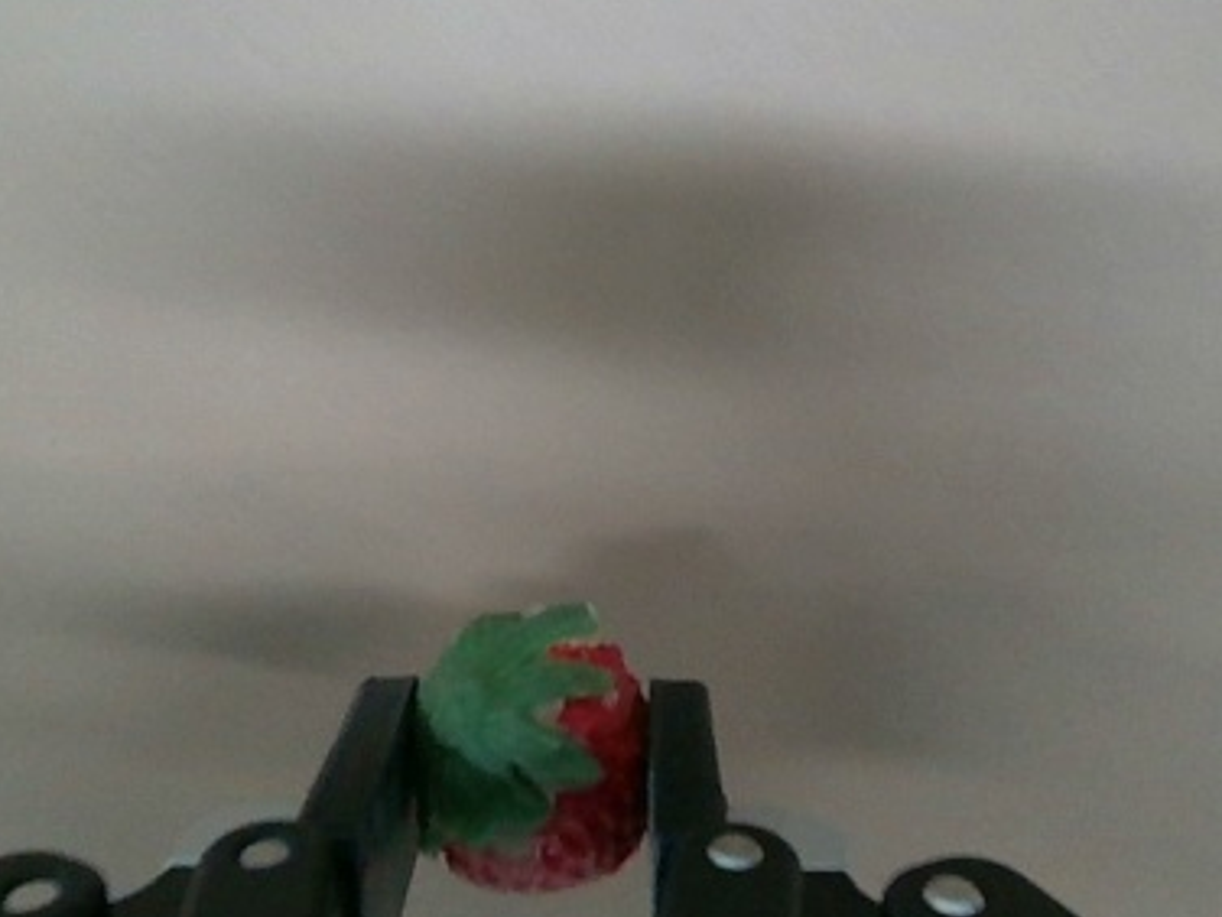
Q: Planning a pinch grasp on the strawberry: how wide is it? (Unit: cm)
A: 2.6 centimeters, roughly.
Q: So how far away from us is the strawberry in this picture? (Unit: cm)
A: The camera is 14.2 centimeters from the strawberry.
